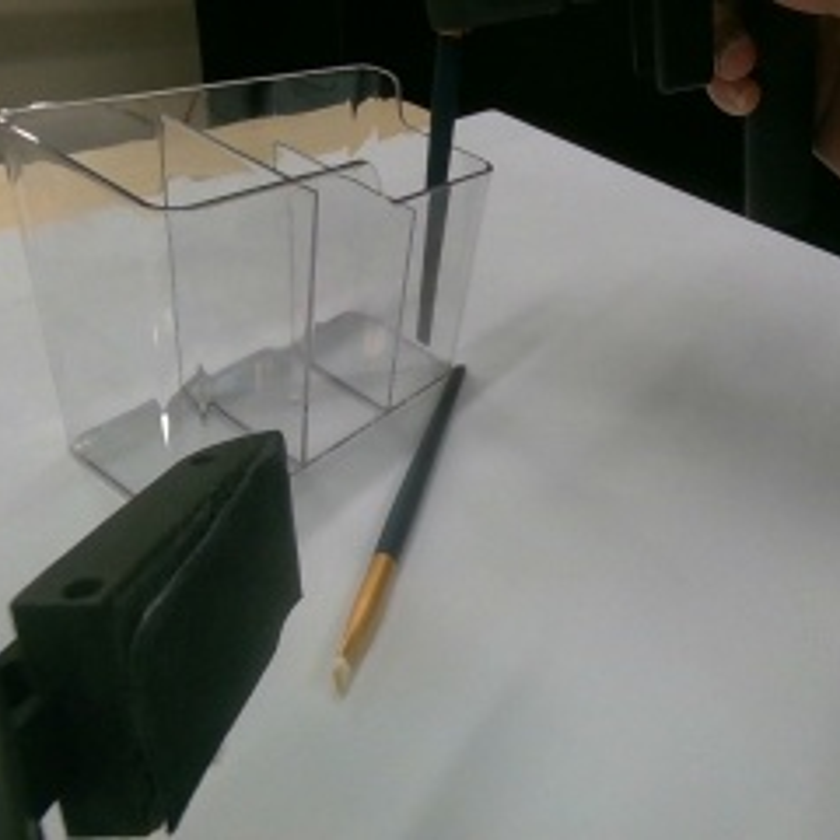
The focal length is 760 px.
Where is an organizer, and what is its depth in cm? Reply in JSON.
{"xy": [250, 243], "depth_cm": 17.7}
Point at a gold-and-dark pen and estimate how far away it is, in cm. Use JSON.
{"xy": [369, 607], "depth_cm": 20.4}
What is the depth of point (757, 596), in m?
0.247
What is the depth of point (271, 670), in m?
0.190
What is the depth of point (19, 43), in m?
1.460
